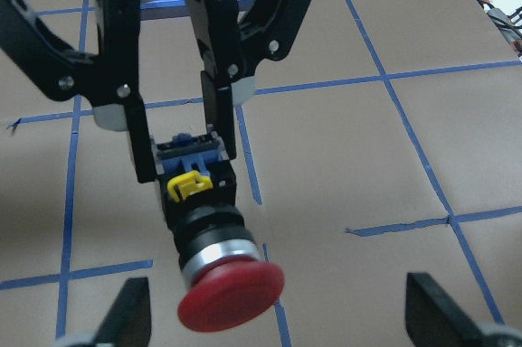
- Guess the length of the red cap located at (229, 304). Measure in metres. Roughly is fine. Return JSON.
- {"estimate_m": 0.04}
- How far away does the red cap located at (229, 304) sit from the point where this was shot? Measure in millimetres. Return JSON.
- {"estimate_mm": 164}
